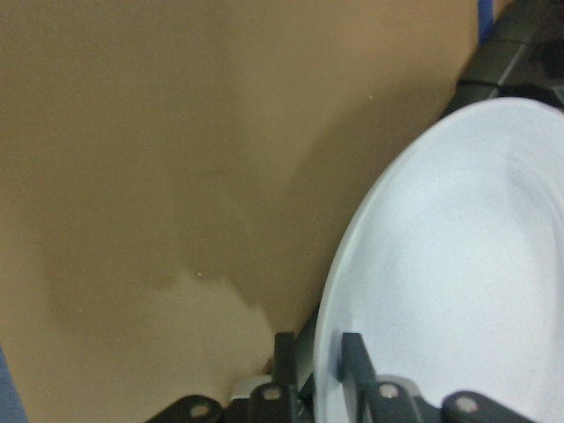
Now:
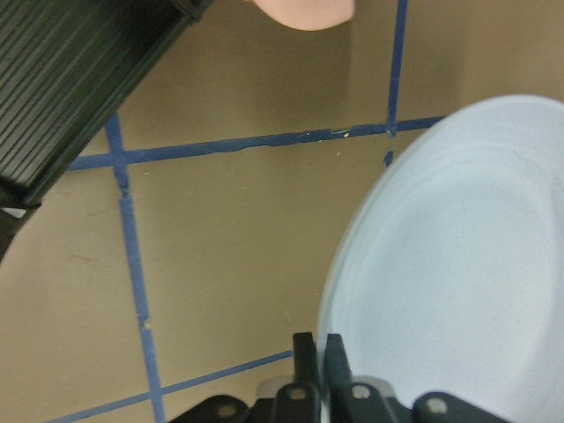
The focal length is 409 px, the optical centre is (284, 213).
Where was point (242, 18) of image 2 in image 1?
out of view
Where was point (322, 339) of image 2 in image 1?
on the gripper
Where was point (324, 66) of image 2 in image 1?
out of view
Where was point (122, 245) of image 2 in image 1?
out of view
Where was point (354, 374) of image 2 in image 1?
moved
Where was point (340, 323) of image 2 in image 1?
moved
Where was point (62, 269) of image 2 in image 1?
out of view
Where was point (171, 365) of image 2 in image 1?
out of view
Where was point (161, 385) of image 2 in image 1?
out of view
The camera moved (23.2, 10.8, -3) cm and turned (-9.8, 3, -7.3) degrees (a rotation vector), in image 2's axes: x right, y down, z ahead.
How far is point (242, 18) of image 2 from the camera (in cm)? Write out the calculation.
In image 1: out of view, so can't triangulate
Estimated depth ~ 29.8 cm
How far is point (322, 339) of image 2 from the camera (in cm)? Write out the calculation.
In image 1: it moves with the camera, so can't triangulate
Estimated depth ~ 15.5 cm
